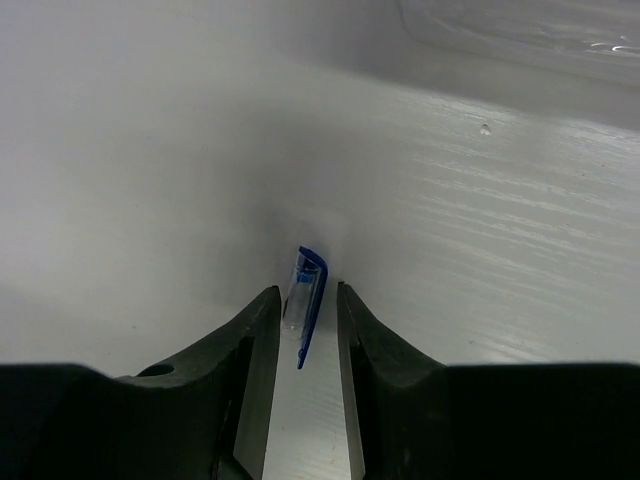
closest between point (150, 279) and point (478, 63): point (478, 63)
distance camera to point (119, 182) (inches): 6.0
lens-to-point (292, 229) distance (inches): 5.8
